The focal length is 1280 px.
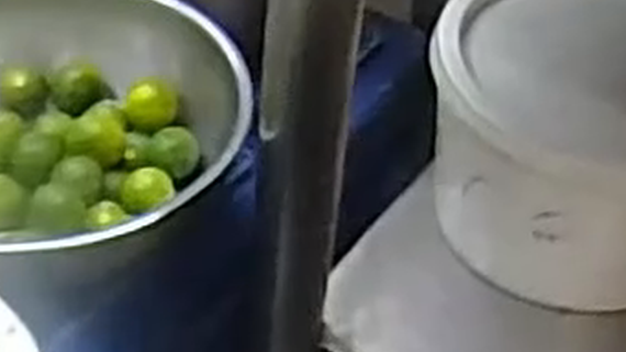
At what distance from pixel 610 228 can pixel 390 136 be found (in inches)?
5.62

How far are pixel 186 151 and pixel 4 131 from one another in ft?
0.288

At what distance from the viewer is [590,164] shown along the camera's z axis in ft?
1.912

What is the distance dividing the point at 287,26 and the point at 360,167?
0.704 feet

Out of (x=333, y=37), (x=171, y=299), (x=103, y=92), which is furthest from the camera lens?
(x=103, y=92)

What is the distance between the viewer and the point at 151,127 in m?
0.634

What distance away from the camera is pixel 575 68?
64.5 cm

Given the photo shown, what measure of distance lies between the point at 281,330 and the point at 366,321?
0.044 metres

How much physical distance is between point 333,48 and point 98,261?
0.131 metres

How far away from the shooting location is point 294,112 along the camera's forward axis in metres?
0.541

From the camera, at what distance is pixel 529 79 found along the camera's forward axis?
633 mm

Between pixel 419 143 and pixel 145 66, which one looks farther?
pixel 419 143

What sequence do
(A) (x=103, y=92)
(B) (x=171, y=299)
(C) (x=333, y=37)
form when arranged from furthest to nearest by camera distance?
(A) (x=103, y=92), (B) (x=171, y=299), (C) (x=333, y=37)

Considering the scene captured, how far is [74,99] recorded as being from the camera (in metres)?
0.650

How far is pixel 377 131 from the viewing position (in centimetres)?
70.3

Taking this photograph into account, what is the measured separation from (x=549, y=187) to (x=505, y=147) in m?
0.028

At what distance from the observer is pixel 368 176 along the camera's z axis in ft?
2.345

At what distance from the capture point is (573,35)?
66.6 cm

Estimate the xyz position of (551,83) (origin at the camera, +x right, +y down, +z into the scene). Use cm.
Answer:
(11.9, -4.6, 63.2)

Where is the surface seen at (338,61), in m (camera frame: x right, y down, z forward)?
(0.011, -0.047, 0.526)

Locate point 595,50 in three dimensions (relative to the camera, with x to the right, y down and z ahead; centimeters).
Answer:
(14.7, -6.5, 65.8)

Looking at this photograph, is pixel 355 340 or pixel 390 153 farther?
pixel 390 153

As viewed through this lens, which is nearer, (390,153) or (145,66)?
(145,66)
